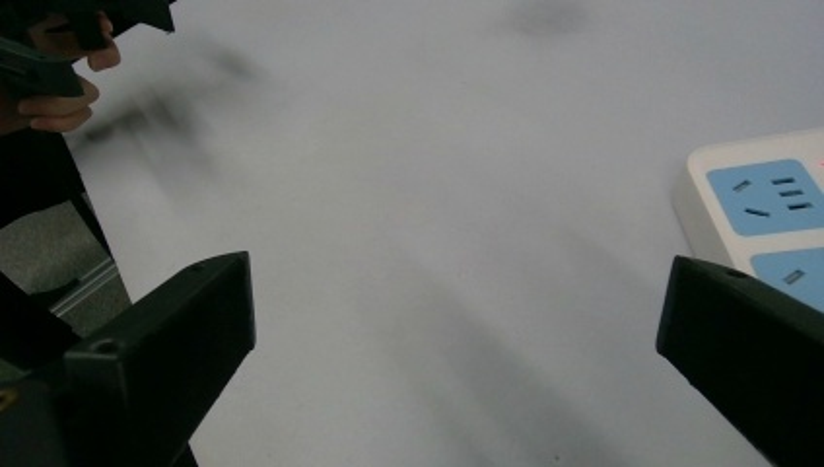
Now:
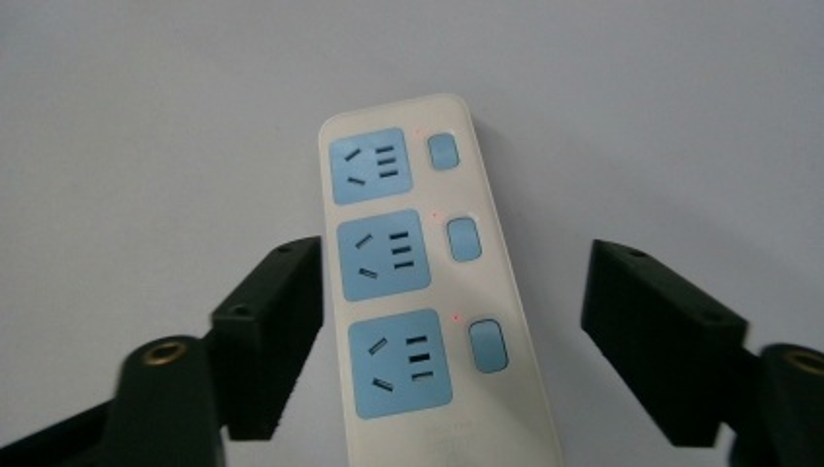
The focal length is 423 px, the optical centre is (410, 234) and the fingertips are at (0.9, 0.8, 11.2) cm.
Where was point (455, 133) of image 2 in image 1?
out of view
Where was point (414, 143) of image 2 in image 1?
[821, 174]
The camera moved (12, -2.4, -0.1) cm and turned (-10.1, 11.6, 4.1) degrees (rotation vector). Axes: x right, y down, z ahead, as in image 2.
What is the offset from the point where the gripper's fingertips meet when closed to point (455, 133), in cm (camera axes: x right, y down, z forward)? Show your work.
In image 1: out of view, so can't triangulate
Depth by eye ≈ 18.5 cm
Right of the camera = (x − centre x) × depth ÷ focal length = (455 − 410) × 18.5 ÷ 423 = 2.0 cm
Down from the camera = (y − centre y) × depth ÷ focal length = (133 − 234) × 18.5 ÷ 423 = -4.4 cm
Offset = (right, down, depth) − fingertips = (2.0, -4.4, 18.5) − (0.9, 0.8, 11.2) = (1.1, -5.2, 7.3) cm
If I closed now, would that point be between the fingertips? no
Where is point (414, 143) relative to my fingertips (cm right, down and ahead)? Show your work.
In image 1: (821, 174)
Lens distortion: small
With the camera's turn undone = (821, 174) rotated by (10.1, -11.6, -4.1) degrees = (686, 87)
Shift in x = 686 − 414 = 272 px
Pixels from centre = 686 − 410 = 276 px
Depth = (focal length × move right − pixels from centre × move ahead) ÷ shift = (423 × 12 − 276 × (-0.1)) ÷ 272 = (5076 − (-27.6)) ÷ 272 = 5103.6 ÷ 272 = 18.8 cm
Right of the camera = (x − centre x) × depth ÷ focal length = (414 − 410) × 18.8 ÷ 423 = 0.2 cm
Down from the camera = (y − centre y) × depth ÷ focal length = (143 − 234) × 18.8 ÷ 423 = -4.0 cm
Offset = (right, down, depth) − fingertips = (0.2, -4.0, 18.8) − (0.9, 0.8, 11.2) = (-0.7, -4.8, 7.6) cm
If I closed now, would that point be between the fingertips? no
